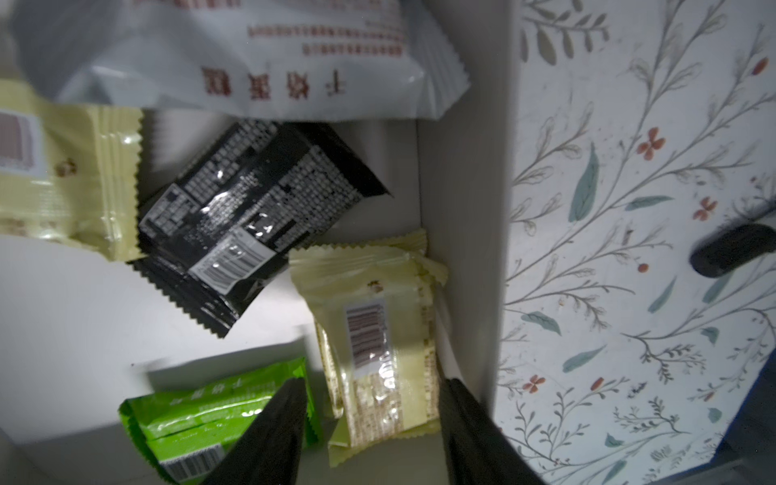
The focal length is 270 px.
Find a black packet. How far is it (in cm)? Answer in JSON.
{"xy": [270, 186], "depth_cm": 8.3}
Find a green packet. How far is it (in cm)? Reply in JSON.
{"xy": [184, 428], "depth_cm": 11.1}
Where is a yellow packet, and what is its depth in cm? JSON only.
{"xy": [68, 148], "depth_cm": 7.5}
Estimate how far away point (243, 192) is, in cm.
8.4
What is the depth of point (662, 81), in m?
0.120
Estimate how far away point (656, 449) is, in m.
0.243
